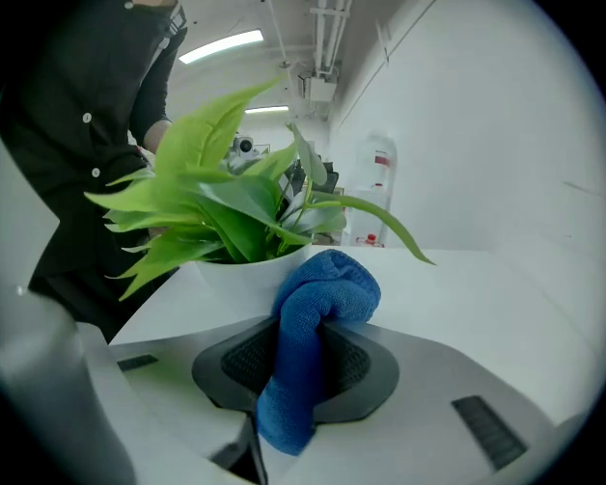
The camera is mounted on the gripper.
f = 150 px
| closer to camera (the point at (401, 252) vs the point at (316, 322)) | point at (316, 322) |
| the point at (426, 143) observed depth (millimeters) | 597 |
| the point at (291, 301) range from camera (millimeters) | 86 |
